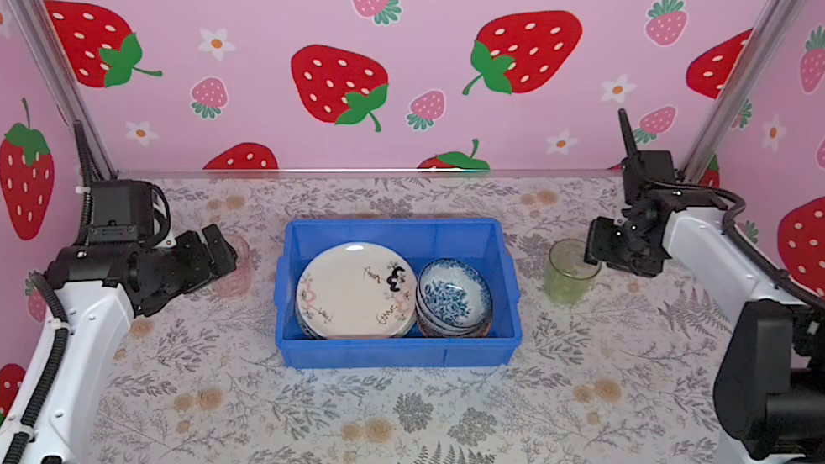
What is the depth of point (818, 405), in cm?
51.7
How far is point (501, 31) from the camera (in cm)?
104.6
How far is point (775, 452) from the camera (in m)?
0.545
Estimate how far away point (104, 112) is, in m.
1.151
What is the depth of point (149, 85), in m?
1.112
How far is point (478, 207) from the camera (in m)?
1.192
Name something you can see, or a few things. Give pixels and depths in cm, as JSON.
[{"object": "cream floral plate", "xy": [347, 291], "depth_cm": 102.2}]
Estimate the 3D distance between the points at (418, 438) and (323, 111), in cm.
61.8
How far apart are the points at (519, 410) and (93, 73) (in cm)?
91.9
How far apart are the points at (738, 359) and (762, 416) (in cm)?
4.9
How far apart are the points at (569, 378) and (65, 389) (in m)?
0.746
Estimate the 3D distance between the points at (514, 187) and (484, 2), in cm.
37.7
